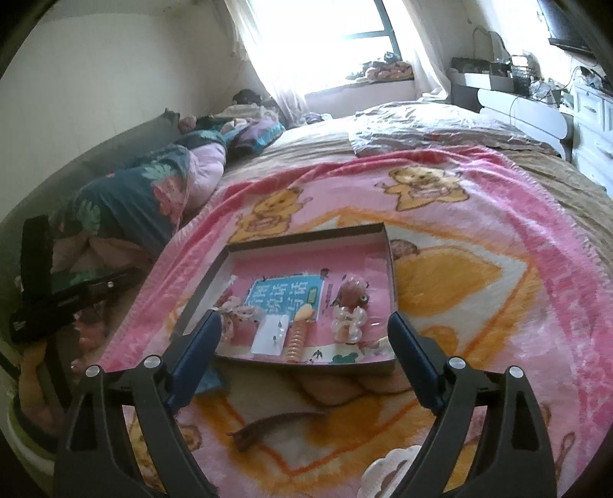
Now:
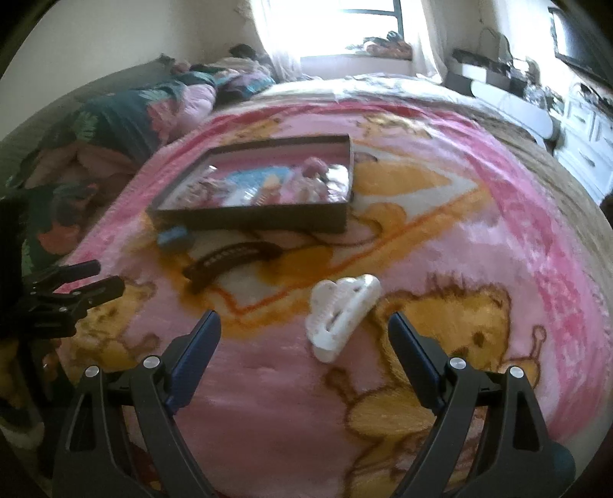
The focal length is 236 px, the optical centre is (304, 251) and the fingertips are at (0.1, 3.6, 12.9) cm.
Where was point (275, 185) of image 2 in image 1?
[309, 313]
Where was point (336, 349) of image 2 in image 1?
out of view
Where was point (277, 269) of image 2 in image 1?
[324, 429]
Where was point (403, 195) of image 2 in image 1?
[452, 307]
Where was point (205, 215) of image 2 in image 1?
[239, 362]
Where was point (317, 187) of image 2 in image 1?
[359, 319]
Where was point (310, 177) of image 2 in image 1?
[350, 309]
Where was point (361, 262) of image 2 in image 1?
[411, 414]
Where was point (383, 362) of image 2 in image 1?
out of view
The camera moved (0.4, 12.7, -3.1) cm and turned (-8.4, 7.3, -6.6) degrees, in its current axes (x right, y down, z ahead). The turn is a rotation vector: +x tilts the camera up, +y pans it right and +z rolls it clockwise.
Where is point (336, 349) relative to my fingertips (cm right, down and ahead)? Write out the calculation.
Match in image 1: out of view, so can't triangulate
Depth ≈ 15.2 cm
Right of the camera ≈ 2.3 cm
Down from the camera ≈ 6.8 cm
Offset = (right, down, depth) − fingertips = (2.3, 6.8, 15.2) − (0.1, 3.6, 12.9) = (2.2, 3.2, 2.3) cm
If I closed now, would that point be between the fingertips? no
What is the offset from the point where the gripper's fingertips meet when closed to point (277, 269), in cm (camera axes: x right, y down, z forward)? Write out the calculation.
Match in image 1: (324, 429)
Lens distortion: too large to triangulate
Depth ≈ 23.5 cm
Right of the camera = (x − centre x) × depth / focal length = (277 − 304) × 23.5 / 236 = -2.7 cm
Down from the camera = (y − centre y) × depth / focal length = (269 − 251) × 23.5 / 236 = 1.8 cm
Offset = (right, down, depth) − fingertips = (-2.7, 1.8, 23.5) − (0.1, 3.6, 12.9) = (-2.8, -1.8, 10.6) cm
If I closed now, would that point be between the fingertips? no
